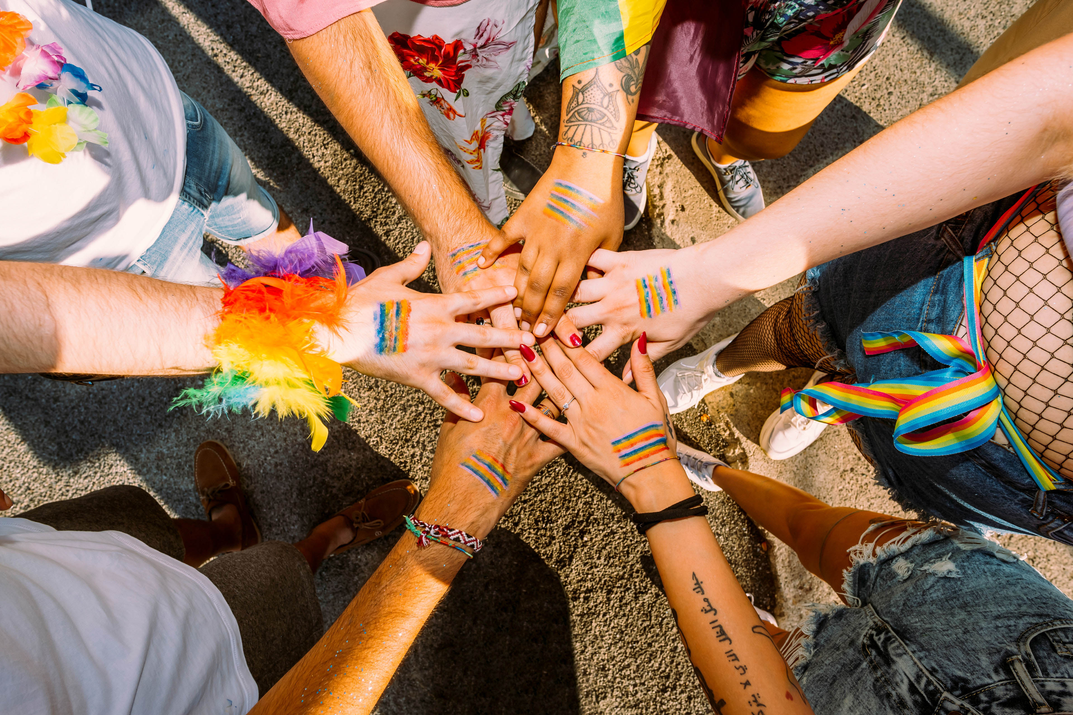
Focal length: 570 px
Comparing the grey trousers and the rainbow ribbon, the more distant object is the grey trousers.
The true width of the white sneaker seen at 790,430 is 8.5 centimeters.
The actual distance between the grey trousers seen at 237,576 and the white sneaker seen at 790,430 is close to 88.2 centimeters.
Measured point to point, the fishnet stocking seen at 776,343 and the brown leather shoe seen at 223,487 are 97.5 centimeters apart.
